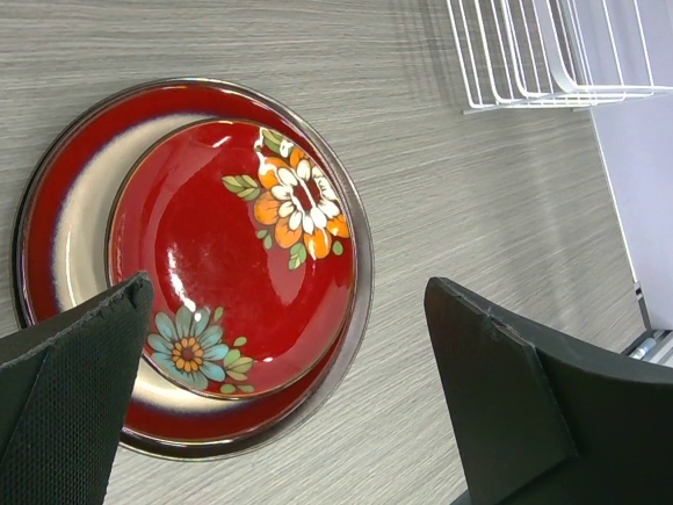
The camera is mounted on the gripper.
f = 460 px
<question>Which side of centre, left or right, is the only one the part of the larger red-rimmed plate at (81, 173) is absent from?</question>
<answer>Right</answer>
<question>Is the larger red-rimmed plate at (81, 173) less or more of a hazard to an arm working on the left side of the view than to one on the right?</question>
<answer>More</answer>
